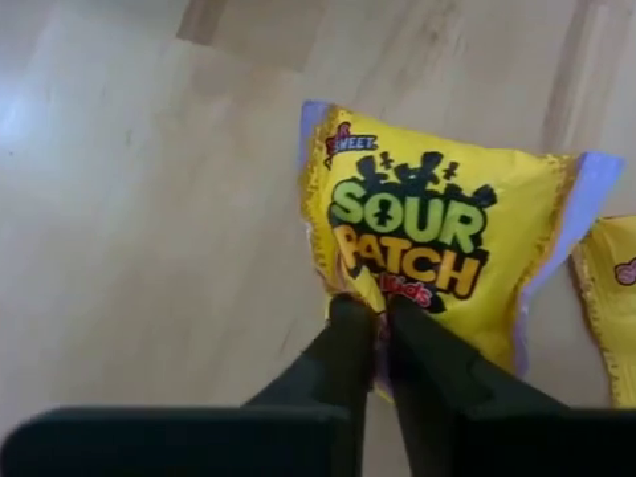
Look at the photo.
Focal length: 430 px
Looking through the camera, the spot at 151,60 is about 0.136m away.
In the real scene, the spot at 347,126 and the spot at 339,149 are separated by 0.007m, point to point.
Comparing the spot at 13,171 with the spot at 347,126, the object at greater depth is the spot at 13,171.
